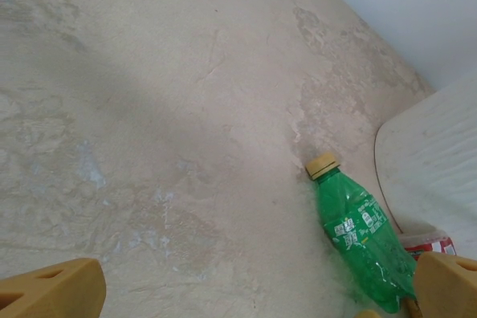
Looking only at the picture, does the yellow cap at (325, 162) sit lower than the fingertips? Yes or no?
no

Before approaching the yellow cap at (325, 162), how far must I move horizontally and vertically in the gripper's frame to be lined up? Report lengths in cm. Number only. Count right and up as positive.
+6.9, -7.1

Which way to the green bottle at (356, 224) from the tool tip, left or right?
right

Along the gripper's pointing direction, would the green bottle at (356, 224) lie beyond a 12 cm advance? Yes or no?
yes

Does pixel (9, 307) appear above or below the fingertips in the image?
below

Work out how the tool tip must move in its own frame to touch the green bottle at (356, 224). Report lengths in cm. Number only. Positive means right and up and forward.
+9.3, -11.2, +16.3

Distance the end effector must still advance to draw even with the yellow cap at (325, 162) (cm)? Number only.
21.0

